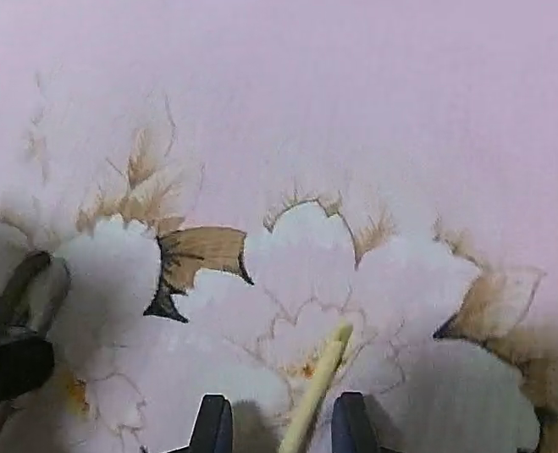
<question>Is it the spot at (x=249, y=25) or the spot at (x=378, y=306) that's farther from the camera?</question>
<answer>the spot at (x=249, y=25)</answer>
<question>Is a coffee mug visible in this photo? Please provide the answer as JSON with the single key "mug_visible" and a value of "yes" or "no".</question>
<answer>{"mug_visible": "no"}</answer>
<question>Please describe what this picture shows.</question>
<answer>The picture shows a pale yellow stick between two dark gripper tips, above a pinkish surface printed with large white flowers and brown leaves, with a dark object partly visible at the left edge.</answer>
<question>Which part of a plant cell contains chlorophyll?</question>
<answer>The chloroplast</answer>
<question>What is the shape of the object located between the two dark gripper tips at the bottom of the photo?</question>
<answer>It is long, thin and straight, like a rod.</answer>
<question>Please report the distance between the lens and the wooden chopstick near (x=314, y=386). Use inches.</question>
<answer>4.5 inches</answer>
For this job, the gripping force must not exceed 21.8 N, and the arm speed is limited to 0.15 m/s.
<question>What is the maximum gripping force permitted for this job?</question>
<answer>The maximum permitted gripping force is 21.8 N.</answer>
